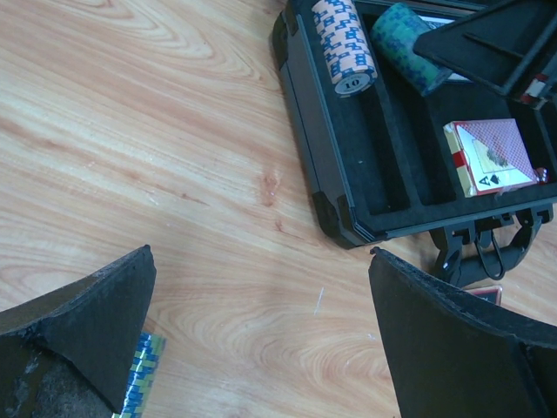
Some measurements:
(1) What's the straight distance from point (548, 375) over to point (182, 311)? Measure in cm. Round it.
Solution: Around 22 cm.
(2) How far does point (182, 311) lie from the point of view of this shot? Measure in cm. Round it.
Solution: Around 25 cm.
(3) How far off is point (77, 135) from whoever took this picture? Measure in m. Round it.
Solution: Around 0.25 m.
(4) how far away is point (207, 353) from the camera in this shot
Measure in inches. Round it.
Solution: Around 10 in.
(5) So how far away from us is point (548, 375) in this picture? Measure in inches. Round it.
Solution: Around 2 in.
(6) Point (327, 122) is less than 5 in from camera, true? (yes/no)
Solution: No.
